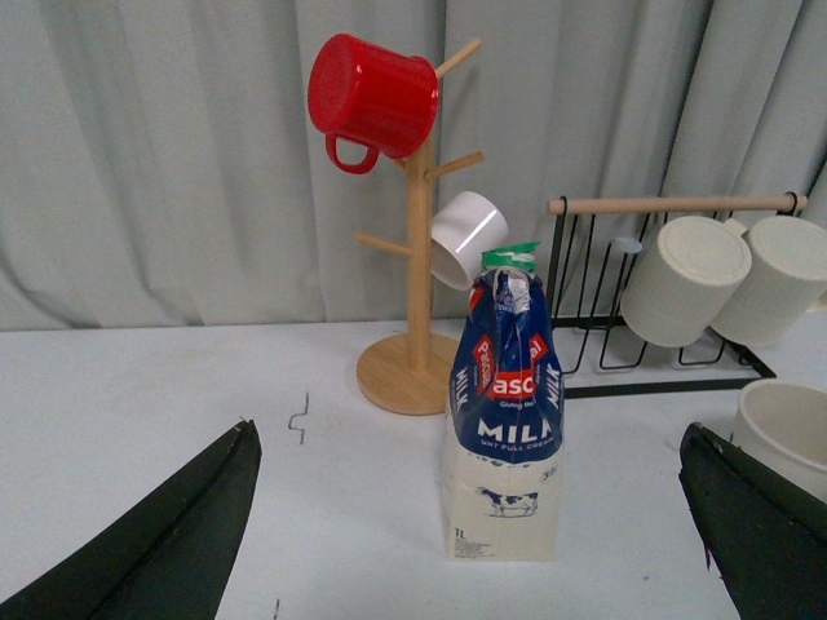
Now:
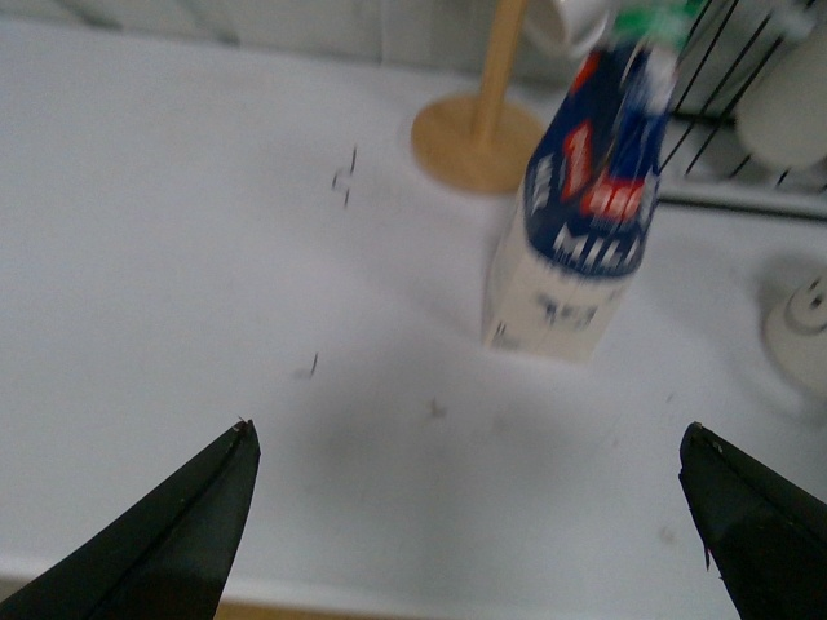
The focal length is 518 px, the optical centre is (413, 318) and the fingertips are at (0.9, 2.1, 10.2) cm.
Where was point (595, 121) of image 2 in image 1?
[490, 333]
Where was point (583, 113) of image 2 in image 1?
[481, 329]
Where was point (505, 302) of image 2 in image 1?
[455, 506]
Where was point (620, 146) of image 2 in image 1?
[503, 346]
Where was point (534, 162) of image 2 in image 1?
[453, 375]
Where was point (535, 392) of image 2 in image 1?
[508, 599]
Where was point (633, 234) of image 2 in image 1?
[541, 414]
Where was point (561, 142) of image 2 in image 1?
[471, 355]
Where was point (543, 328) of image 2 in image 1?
[496, 526]
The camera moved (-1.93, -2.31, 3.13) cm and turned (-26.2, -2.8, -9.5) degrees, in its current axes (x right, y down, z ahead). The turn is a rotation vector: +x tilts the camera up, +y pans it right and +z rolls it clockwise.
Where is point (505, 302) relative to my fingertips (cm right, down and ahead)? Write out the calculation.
Same point in image 1: (455, 506)
Lens distortion: small
Without the rotation = (455, 506) rotated by (26.2, 2.8, 9.5) degrees = (467, 269)
Disparity in x = 467 - 505 = -38 px
Pixels from centre = 467 - 413 = 54 px
Depth = (focal length * move right - pixels from centre * move ahead) / disparity = (518 * (-1.93) - 54 * 3.13) / (-38) = (-999.74 - 169.02) / (-38) = -1168.76 / (-38) = 30.8 cm
Right of the camera = (x - centre x) * depth / focal length = (505 - 413) * 30.8 / 518 = 5.5 cm
Down from the camera = (y - centre y) * depth / focal length = (302 - 318) * 30.8 / 518 = -1.0 cm
Offset = (right, down, depth) - fingertips = (5.5, -1.0, 30.8) - (0.9, 2.1, 10.2) = (4.6, -3.1, 20.6) cm
Would the fingertips close on that exact spot? no
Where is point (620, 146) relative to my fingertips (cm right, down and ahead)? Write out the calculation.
Same point in image 1: (503, 346)
Lens distortion: small
Without the rotation = (503, 346) rotated by (26.2, 2.8, 9.5) degrees = (552, 116)
Disparity in x = 552 - 620 = -68 px
Pixels from centre = 552 - 413 = 139 px
Depth = (focal length * move right - pixels from centre * move ahead) / disparity = (518 * (-1.93) - 139 * 3.13) / (-68) = (-999.74 - 435.07) / (-68) = -1434.81 / (-68) = 21.1 cm
Right of the camera = (x - centre x) * depth / focal length = (620 - 413) * 21.1 / 518 = 8.4 cm
Down from the camera = (y - centre y) * depth / focal length = (146 - 318) * 21.1 / 518 = -7.0 cm
Offset = (right, down, depth) - fingertips = (8.4, -7.0, 21.1) - (0.9, 2.1, 10.2) = (7.5, -9.1, 10.9) cm
Would the fingertips close on that exact spot? no
